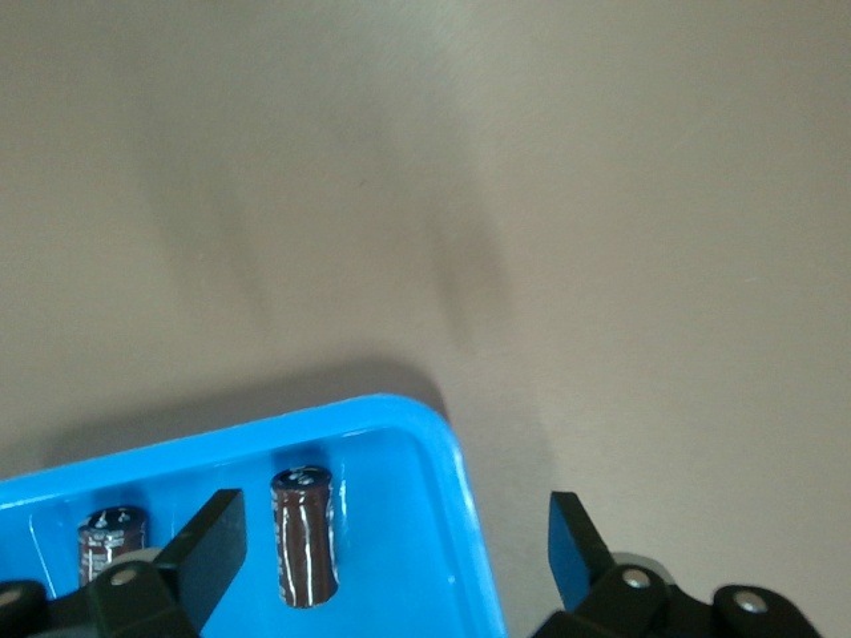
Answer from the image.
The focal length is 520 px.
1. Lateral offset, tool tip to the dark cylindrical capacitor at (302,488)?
4.8 cm left, approximately.
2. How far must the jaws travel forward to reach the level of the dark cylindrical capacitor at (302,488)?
6.8 cm from the fingertips.
